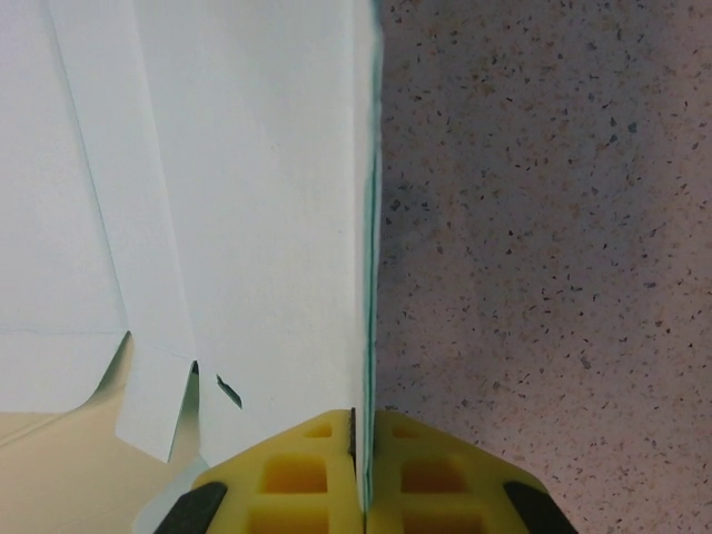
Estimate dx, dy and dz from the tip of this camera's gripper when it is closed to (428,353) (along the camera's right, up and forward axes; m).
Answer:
(0.032, -0.004, 0.113)

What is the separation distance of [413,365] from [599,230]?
4.10 inches

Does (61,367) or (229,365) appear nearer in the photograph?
(229,365)

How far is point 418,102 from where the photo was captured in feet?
0.590

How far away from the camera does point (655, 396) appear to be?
0.214 m

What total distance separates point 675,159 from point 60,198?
0.847 ft

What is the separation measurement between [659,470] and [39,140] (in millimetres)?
325

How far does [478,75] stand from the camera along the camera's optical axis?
0.178 metres

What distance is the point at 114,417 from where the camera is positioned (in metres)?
0.193

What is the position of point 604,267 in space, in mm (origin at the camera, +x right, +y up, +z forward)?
(113, 2, 198)

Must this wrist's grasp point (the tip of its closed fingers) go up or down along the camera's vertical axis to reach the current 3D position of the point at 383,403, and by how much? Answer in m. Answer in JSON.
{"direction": "down", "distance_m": 0.029}

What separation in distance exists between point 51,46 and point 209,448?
167 millimetres

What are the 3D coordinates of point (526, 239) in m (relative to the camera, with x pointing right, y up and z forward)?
(0.076, 0.014, 0.194)

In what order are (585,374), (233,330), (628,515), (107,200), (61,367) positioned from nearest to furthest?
(233,330), (107,200), (61,367), (585,374), (628,515)

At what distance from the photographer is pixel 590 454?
22.1cm

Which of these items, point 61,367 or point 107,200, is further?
point 61,367

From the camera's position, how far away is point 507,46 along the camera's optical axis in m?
0.175

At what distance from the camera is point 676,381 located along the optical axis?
0.212m

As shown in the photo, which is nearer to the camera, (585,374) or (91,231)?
(91,231)

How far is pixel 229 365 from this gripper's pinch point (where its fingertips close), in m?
0.077

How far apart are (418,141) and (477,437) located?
0.146 metres

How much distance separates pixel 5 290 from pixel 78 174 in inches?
2.62

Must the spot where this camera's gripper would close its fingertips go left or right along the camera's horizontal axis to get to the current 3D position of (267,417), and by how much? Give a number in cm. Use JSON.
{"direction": "left", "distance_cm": 3.1}

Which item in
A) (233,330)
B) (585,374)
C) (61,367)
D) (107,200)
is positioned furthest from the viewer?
(585,374)

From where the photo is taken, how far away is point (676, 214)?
193 millimetres

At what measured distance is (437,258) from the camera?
196mm

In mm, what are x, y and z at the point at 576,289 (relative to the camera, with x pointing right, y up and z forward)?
(101, -8, 200)
